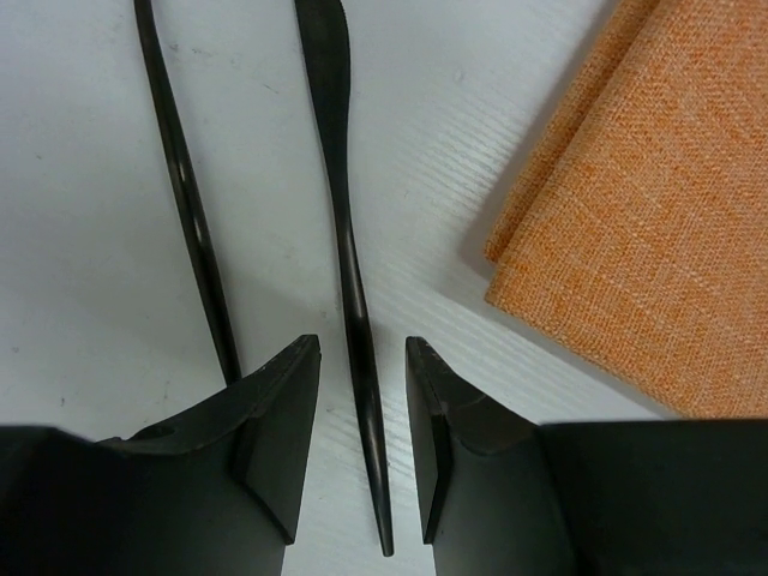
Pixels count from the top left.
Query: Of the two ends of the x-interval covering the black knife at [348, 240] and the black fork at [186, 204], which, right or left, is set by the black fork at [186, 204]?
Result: left
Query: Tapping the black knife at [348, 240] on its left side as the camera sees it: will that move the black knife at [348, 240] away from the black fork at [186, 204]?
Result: yes
